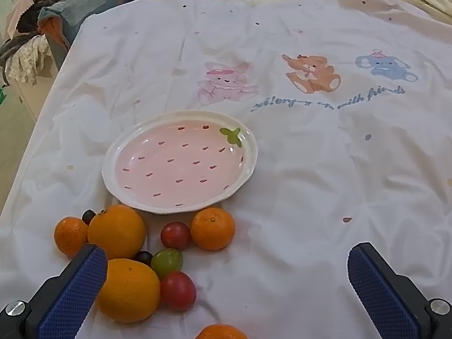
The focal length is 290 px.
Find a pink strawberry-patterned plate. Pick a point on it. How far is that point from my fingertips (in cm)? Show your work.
Where the fingertips would meet: pixel (230, 243), depth ≈ 12.9 cm
Pink strawberry-patterned plate: pixel (185, 160), depth ≈ 39.7 cm
Forward = object depth - fingertip depth = 39.7 - 12.9 = 26.8 cm
Right of the fingertips ≈ -5.9 cm
Down from the fingertips ≈ -3.9 cm
Total distance = √(forward² + right² + down²) = √(26.8² + (-5.9)² + (-3.9)²) = 27.7 cm
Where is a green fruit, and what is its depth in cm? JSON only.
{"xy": [169, 259], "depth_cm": 26.5}
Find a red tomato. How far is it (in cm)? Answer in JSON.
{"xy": [177, 287], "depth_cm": 23.5}
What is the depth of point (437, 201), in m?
0.276
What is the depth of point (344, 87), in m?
0.465
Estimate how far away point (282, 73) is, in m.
0.508
